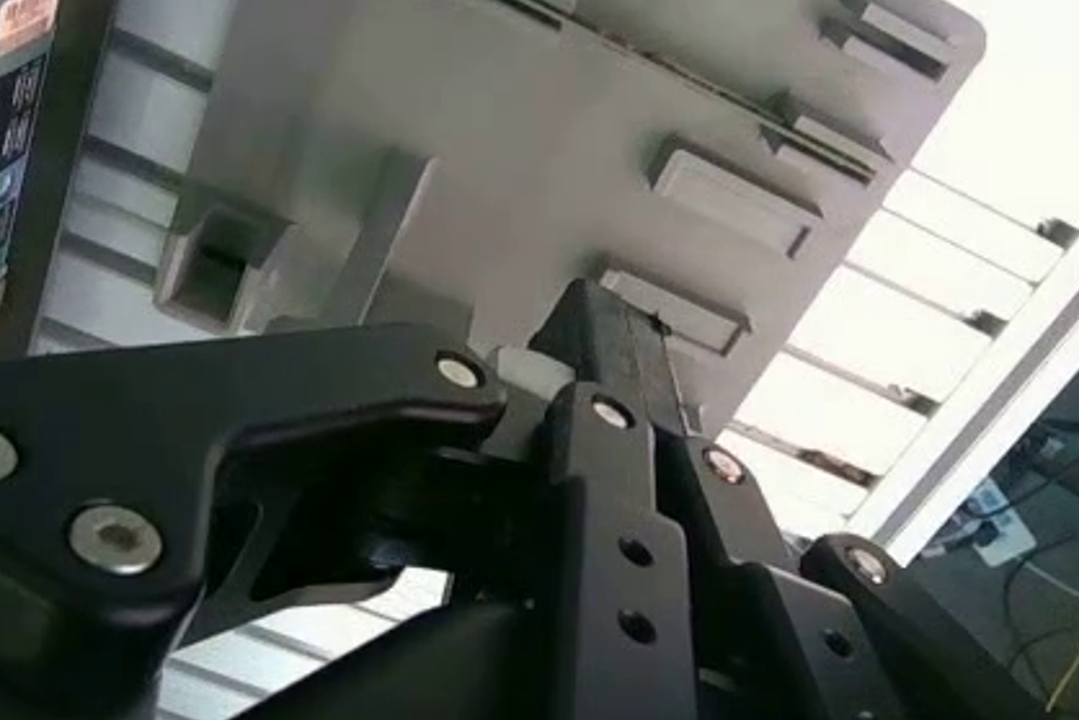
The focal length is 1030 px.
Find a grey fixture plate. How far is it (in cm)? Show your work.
Position in the image: (365, 55)
Edge pixels: (241, 4), (880, 202)
Size in the image = sqrt((880 - 241)**2 + (202 - 4)**2) = 669 px
Physical size ~ 21.7 cm
Depth = focal length * physical size / size in the image = 1030 * 21.7 / 669 = 33.4 cm
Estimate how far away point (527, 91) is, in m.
0.328
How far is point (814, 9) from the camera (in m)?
0.312
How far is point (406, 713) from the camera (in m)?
0.077
